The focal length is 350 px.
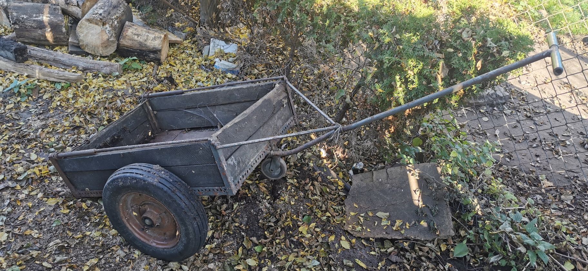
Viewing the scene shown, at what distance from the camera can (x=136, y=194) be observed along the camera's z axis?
2.97m

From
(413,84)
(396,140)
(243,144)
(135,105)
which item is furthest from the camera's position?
(135,105)

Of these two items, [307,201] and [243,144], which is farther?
[307,201]

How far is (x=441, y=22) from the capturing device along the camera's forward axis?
133 inches

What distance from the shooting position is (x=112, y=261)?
10.4 feet

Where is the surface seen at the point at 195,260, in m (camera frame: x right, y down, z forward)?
(-0.92, 1.16, 3.21)

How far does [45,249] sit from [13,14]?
168 inches

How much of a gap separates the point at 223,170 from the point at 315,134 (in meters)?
2.27

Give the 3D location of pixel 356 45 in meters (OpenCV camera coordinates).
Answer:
(0.72, -1.05, 4.00)

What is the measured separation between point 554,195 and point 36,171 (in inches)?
240

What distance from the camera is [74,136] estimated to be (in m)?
4.41

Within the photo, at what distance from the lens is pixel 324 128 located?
278 cm

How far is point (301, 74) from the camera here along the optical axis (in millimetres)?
5164

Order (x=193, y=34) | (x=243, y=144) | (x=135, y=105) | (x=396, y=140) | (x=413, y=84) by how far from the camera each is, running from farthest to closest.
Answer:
(x=193, y=34) → (x=135, y=105) → (x=396, y=140) → (x=413, y=84) → (x=243, y=144)

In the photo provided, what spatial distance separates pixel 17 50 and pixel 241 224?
4.41 m

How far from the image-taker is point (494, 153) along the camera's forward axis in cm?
481

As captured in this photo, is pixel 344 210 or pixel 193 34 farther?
pixel 193 34

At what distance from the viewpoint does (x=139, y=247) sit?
3.12 meters

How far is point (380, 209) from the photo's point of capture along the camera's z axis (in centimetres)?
370

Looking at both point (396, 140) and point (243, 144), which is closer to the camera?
point (243, 144)

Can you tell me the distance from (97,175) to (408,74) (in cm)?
301

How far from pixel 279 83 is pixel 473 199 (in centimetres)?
235

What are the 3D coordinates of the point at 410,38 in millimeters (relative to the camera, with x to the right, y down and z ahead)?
(1117, -931, 3318)
